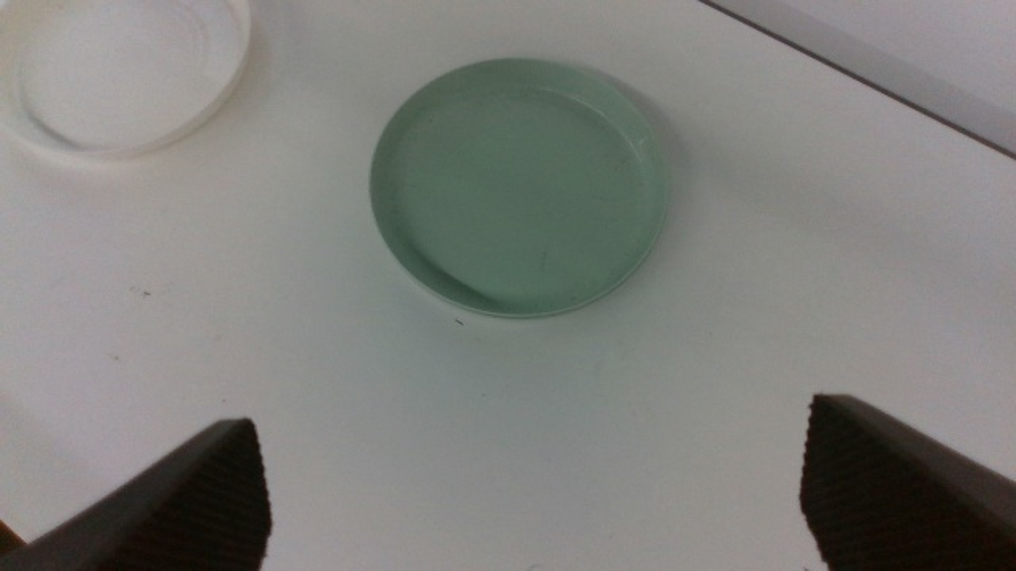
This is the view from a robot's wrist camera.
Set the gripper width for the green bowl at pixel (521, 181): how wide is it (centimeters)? 18.9cm
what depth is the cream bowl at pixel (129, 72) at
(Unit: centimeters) 49.8cm
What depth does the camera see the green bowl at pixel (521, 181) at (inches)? 18.4in
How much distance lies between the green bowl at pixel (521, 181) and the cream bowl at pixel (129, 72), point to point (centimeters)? 28.3cm
